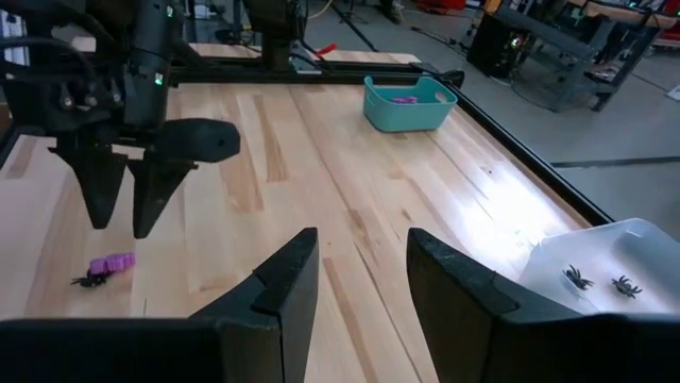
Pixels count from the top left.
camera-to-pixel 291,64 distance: 671 mm.
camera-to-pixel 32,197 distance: 363 mm.
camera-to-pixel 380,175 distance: 496 mm.
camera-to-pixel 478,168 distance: 552 mm.
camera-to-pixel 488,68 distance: 3566 mm.
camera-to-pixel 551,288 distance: 373 mm.
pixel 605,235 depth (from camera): 396 mm.
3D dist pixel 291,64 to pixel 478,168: 396 mm.
